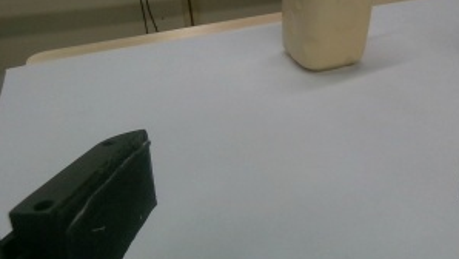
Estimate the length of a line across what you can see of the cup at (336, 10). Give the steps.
Actual size ≈ 9.5 cm
Endpoints: (282, 10), (370, 10)
Apparent size = 370 - 282 = 88 px
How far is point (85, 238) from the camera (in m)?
0.063
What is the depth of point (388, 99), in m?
0.332
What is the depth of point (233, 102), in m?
0.330
